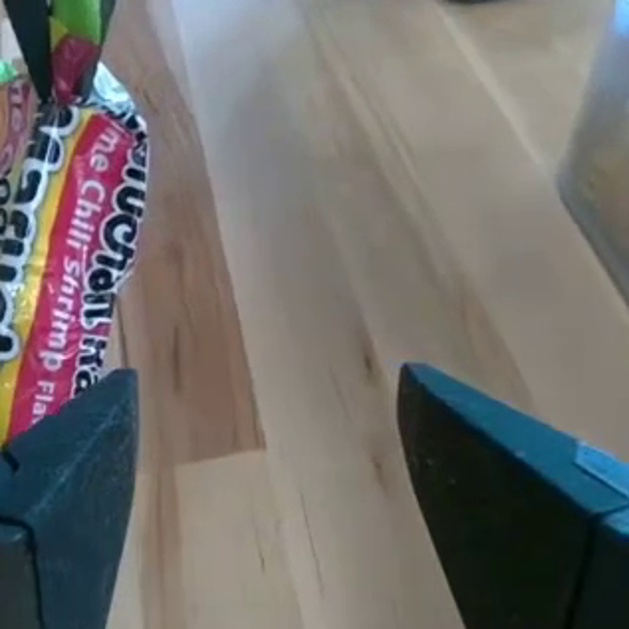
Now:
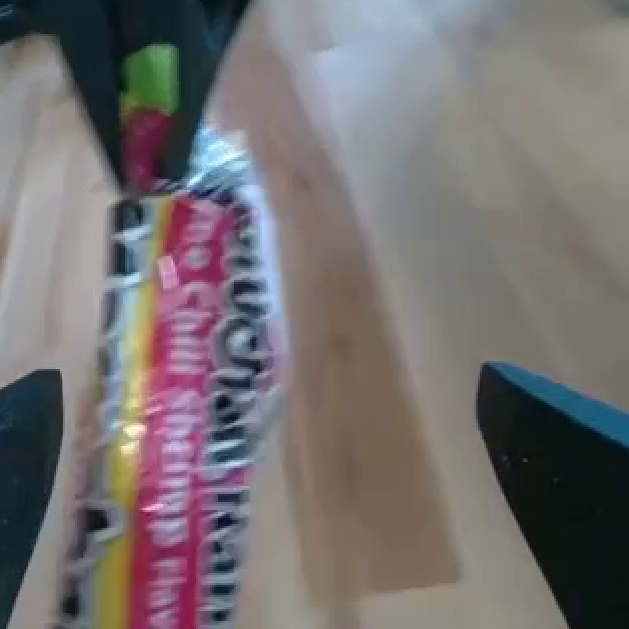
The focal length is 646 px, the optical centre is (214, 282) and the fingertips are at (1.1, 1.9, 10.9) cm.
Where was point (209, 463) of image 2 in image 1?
[83, 316]
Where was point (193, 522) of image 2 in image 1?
[70, 358]
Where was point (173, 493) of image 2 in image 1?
[58, 333]
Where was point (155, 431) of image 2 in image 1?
[49, 286]
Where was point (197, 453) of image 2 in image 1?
[77, 308]
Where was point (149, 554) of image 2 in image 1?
[36, 376]
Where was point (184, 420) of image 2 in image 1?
[71, 281]
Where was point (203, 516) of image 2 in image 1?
[77, 354]
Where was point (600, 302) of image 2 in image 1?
[392, 240]
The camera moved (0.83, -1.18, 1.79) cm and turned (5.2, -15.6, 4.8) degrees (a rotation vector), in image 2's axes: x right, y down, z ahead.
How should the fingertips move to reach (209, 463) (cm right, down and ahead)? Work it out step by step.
In image 1: (83, 316)
Lens distortion: small
Without the rotation = (83, 316) rotated by (-5.2, 15.6, -4.8) degrees = (266, 378)
Parallax in y = 378 - 463 = -85 px
Pixels from centre = 378 - 282 = 96 px
Depth = (focal length · move down - pixels from centre · move ahead) / parallax = (646 · (-1.18) - 96 · 1.79) / (-85) = (-762.28 - 171.84) / (-85) = -934.12 / (-85) = 11.0 cm
Right of the camera = (x - centre x) · depth / focal length = (209 - 214) · 11.0 / 646 = -0.1 cm
Down from the camera = (y - centre y) · depth / focal length = (463 - 282) · 11.0 / 646 = 3.1 cm
From the fingertips = (right, down, depth) - fingertips = (-0.1, 3.1, 11.0) - (1.1, 1.9, 10.9) = (-1.2, 1.2, 0.1) cm
If I closed now, would that point be between the fingertips? maybe
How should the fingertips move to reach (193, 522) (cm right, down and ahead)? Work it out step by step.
In image 1: (70, 358)
Lens distortion: small
Without the rotation = (70, 358) rotated by (-5.2, 15.6, -4.8) degrees = (257, 421)
Parallax in y = 421 - 522 = -101 px
Pixels from centre = 421 - 282 = 139 px
Depth = (focal length · move down - pixels from centre · move ahead) / parallax = (646 · (-1.18) - 139 · 1.79) / (-101) = (-762.28 - 248.81) / (-101) = -1011.09 / (-101) = 10.0 cm
Right of the camera = (x - centre x) · depth / focal length = (193 - 214) · 10.0 / 646 = -0.3 cm
Down from the camera = (y - centre y) · depth / focal length = (522 - 282) · 10.0 / 646 = 3.7 cm
From the fingertips = (right, down, depth) - fingertips = (-0.3, 3.7, 10.0) - (1.1, 1.9, 10.9) = (-1.4, 1.8, -0.9) cm
If I closed now, would that point be between the fingertips? maybe
